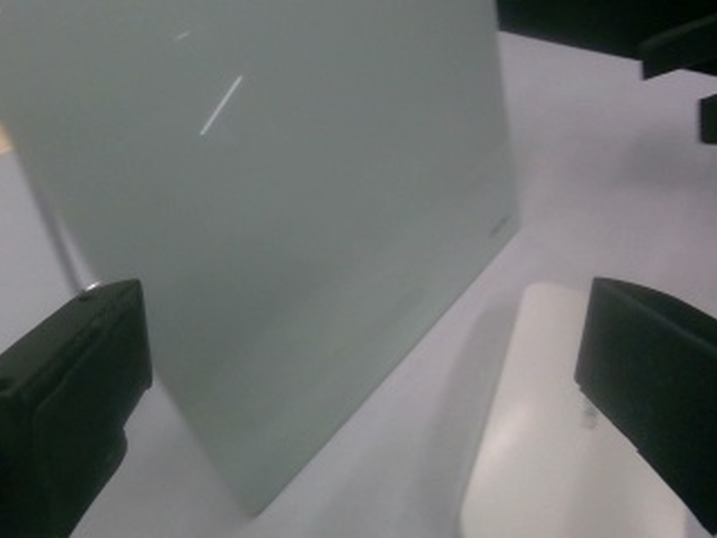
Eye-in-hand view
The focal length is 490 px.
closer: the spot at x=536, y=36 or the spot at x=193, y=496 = The spot at x=193, y=496.
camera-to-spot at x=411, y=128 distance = 20 cm.
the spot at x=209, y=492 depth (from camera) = 18 cm.
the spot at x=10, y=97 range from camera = 10 cm.
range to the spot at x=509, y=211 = 28 cm.
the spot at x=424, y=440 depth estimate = 20 cm.
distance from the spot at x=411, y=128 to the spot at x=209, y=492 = 16 cm.
